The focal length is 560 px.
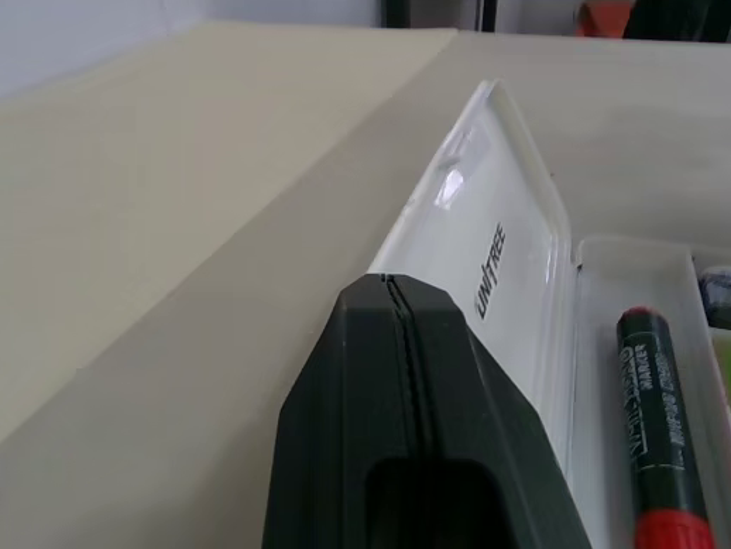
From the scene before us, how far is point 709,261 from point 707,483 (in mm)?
130

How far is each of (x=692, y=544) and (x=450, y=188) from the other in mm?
114

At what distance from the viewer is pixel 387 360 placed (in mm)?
68

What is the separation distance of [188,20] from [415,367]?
82.9cm

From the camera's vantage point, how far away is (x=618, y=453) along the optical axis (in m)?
0.187

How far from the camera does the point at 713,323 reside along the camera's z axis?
0.228m

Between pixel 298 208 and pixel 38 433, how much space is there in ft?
0.611

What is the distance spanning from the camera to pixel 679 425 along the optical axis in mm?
179

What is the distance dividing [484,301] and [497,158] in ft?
0.215

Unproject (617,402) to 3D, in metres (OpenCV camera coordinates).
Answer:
(0.090, 0.046, 0.203)

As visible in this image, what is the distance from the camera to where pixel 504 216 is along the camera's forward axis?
0.201 m

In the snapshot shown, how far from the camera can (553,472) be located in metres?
0.062

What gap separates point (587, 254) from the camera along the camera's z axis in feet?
0.879

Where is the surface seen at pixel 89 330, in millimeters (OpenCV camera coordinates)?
(-128, 26, 255)

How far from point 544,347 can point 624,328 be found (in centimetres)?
3.3

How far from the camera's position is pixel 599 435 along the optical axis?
0.630 ft

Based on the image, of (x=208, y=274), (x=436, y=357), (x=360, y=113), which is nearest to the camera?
(x=436, y=357)

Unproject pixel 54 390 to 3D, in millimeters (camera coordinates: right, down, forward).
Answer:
(-127, 47, 224)

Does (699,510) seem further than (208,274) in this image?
No

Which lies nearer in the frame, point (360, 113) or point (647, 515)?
point (647, 515)

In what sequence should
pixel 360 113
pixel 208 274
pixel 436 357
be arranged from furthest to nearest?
pixel 360 113
pixel 208 274
pixel 436 357

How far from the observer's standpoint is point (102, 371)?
9.12 inches

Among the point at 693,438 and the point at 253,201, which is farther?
the point at 253,201
